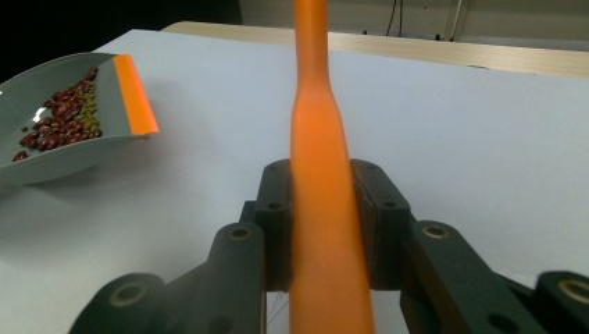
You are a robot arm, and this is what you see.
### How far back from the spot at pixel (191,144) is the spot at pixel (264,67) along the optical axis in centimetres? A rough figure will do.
Close to 9 cm.

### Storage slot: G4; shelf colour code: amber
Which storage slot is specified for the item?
G4

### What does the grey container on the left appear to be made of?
The grey container appears to be made of plastic.

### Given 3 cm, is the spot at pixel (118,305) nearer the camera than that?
nope

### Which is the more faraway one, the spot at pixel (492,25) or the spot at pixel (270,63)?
the spot at pixel (492,25)

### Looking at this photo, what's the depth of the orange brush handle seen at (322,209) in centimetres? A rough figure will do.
I'd estimate 9 cm.

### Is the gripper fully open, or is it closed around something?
Closed around an object.

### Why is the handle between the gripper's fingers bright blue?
It is orange, not blue.

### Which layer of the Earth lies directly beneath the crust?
The mantle.

